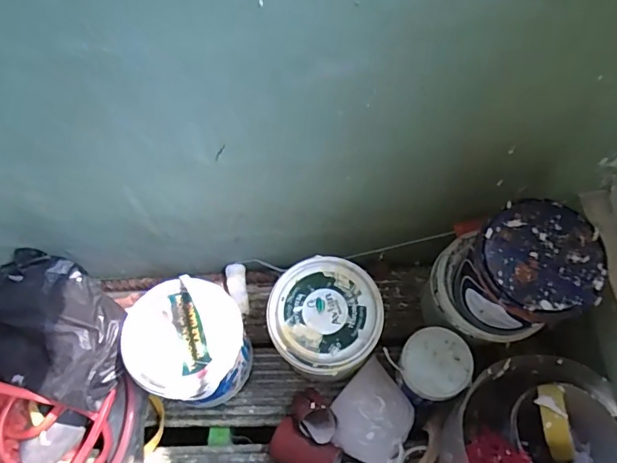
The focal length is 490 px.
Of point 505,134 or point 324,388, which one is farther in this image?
point 324,388

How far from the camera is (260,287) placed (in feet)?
3.28

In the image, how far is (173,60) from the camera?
552 millimetres

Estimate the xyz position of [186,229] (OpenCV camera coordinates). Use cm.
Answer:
(-21.0, -0.3, 84.6)

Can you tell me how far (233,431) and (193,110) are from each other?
621mm

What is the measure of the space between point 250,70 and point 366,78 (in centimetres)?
13.5

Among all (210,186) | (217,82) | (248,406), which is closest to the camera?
(217,82)

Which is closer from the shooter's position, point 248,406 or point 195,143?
point 195,143

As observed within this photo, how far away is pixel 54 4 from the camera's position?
0.47 m

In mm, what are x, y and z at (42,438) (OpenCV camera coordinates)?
(-463, 360, 857)

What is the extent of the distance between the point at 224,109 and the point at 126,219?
1.001ft

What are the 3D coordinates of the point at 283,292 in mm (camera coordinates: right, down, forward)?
(-40, 98, 788)

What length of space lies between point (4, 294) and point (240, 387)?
429 millimetres

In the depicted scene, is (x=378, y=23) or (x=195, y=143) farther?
(x=195, y=143)

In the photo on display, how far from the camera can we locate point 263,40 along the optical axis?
20.66 inches

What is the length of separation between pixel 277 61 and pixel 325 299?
380mm

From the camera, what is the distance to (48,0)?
0.47m

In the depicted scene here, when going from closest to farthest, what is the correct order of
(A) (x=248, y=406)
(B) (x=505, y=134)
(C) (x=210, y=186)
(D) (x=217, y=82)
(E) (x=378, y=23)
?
(E) (x=378, y=23) < (D) (x=217, y=82) < (B) (x=505, y=134) < (C) (x=210, y=186) < (A) (x=248, y=406)

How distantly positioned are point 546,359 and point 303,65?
1.806 ft

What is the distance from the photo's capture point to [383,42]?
0.53m

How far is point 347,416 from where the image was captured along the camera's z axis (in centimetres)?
81.5

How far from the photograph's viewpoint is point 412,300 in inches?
38.08

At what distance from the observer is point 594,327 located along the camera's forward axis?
772 mm
